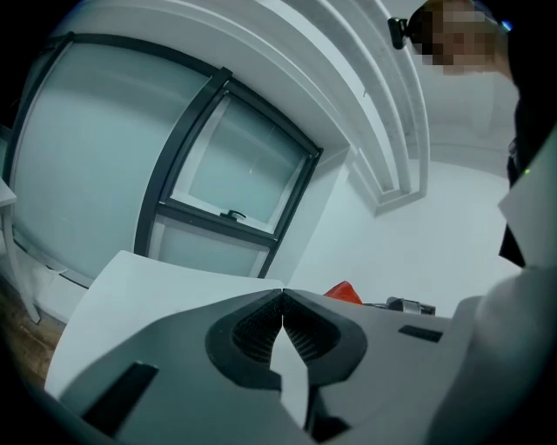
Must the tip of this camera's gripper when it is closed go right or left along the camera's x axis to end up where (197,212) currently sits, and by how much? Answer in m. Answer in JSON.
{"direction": "left", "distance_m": 0.491}

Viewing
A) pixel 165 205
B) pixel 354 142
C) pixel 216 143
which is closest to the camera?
pixel 165 205

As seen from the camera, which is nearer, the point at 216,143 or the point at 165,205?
the point at 165,205

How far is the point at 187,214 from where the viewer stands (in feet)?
2.19

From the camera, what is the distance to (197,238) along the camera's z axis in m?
0.79

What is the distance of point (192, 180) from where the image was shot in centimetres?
68.4

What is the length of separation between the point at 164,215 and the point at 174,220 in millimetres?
84

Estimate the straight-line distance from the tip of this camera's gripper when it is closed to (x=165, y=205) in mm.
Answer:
808

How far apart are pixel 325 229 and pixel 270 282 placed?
0.49 metres

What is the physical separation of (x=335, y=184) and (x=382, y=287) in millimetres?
1172

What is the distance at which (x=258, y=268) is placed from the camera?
109.1 centimetres

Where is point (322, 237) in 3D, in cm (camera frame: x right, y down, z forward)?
(29.3, 10.1, 87.9)

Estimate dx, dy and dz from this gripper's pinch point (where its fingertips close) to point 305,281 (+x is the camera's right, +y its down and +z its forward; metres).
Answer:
(0.180, 0.384, 0.819)

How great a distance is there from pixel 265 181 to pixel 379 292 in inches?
60.07

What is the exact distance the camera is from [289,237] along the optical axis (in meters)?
0.98

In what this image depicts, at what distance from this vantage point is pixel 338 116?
665 mm

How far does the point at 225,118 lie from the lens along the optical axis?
2.137ft

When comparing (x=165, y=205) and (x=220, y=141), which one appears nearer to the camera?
(x=165, y=205)

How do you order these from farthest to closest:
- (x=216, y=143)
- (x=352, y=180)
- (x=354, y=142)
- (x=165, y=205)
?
(x=352, y=180), (x=354, y=142), (x=216, y=143), (x=165, y=205)

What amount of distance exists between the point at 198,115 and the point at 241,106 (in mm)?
289

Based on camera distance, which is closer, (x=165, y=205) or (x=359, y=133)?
(x=165, y=205)

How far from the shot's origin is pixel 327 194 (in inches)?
32.55

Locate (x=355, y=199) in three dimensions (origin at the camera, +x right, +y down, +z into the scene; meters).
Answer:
(0.669, -0.210, 1.063)

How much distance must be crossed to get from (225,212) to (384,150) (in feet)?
4.51

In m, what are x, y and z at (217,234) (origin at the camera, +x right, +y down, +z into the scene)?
(-0.429, 0.076, 0.845)

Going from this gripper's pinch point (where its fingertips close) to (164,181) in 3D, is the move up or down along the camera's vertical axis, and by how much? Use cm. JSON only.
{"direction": "up", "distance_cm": 27.1}

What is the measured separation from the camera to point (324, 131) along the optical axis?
0.78 metres
